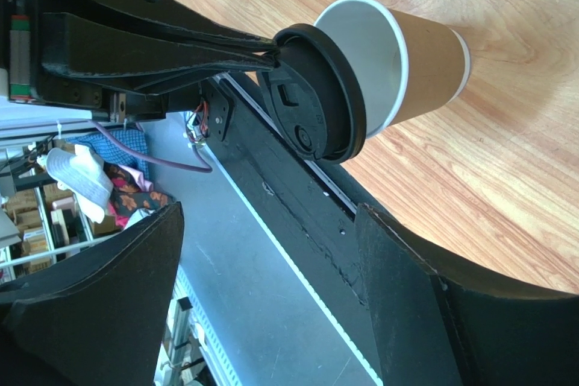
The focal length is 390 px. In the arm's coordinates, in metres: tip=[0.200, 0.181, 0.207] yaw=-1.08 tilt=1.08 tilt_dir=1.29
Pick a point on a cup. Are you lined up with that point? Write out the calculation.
Cup: at (406, 53)
Where the gripper would land, going straight down: (505, 153)
Gap right in the picture ≈ -0.018 m
Gap up in the picture ≈ 0.063 m
Picture right, in the arm's axes = (cos(yaw), sin(yaw)) = (cos(-1.08), sin(-1.08)) = (0.471, -0.882)
Picture up, in the arm's axes = (-sin(yaw), cos(yaw)) = (0.882, 0.471)
Move = gap right · picture right + gap up · picture up = -0.018 · (0.471, -0.882) + 0.063 · (0.882, 0.471) = (0.047, 0.046) m
New position = tip + move = (0.200, 0.181) + (0.047, 0.046) = (0.247, 0.227) m
Length of the move = √(0.047² + 0.046²) = 0.066 m
Lined up (within 0.02 m)? 0.066 ≥ 0.02, so no
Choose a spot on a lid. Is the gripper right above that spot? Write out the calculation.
Lid: at (310, 88)
Where the gripper would land, going straight down: (505, 153)
Gap right in the picture ≈ -0.042 m
Gap up in the picture ≈ 0.045 m
Picture right, in the arm's axes = (cos(yaw), sin(yaw)) = (cos(-1.08), sin(-1.08)) = (0.471, -0.882)
Picture up, in the arm's axes = (-sin(yaw), cos(yaw)) = (0.882, 0.471)
Move = gap right · picture right + gap up · picture up = -0.042 · (0.471, -0.882) + 0.045 · (0.882, 0.471) = (0.020, 0.058) m
New position = tip + move = (0.200, 0.181) + (0.020, 0.058) = (0.220, 0.239) m
Length of the move = √(0.020² + 0.058²) = 0.061 m
Lined up (within 0.02 m)? 0.061 ≥ 0.02, so no
